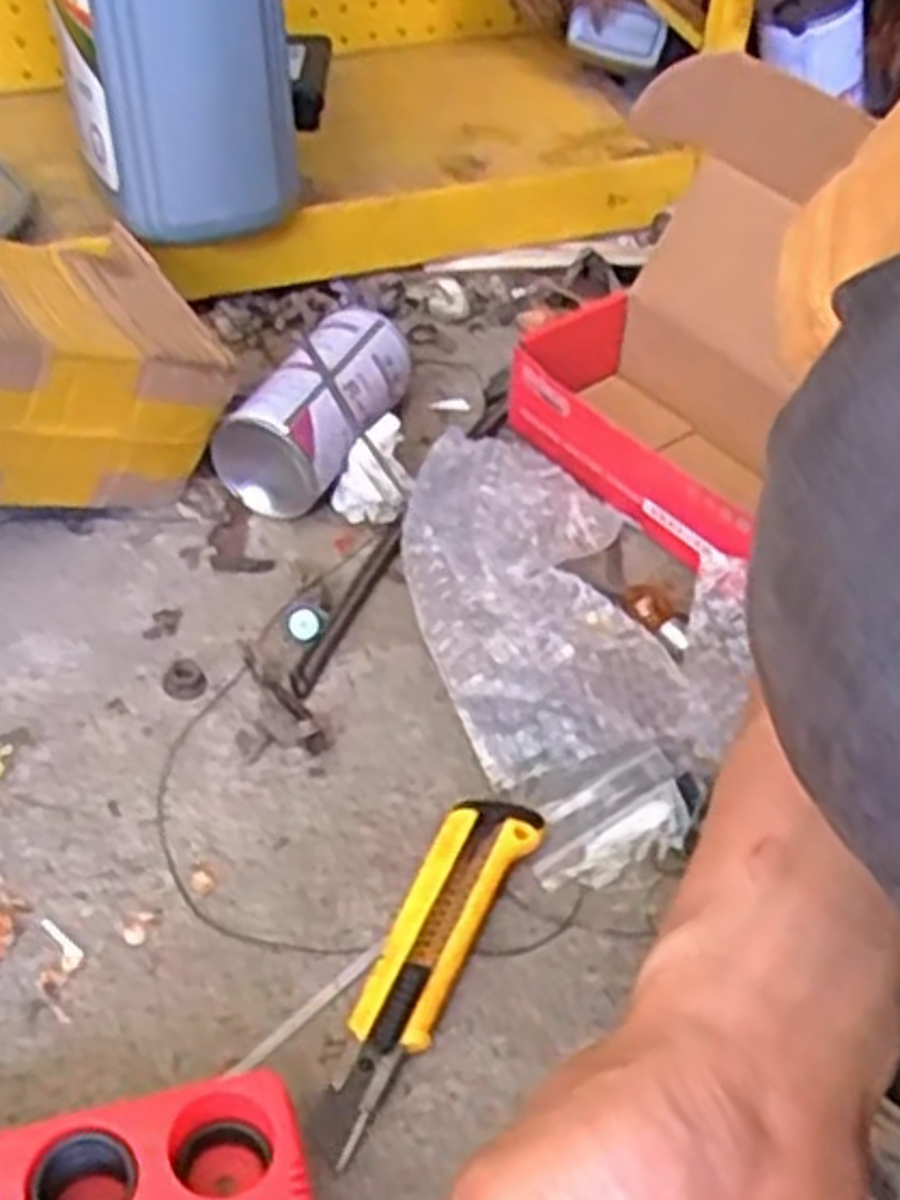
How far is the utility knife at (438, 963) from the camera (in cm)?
52.7
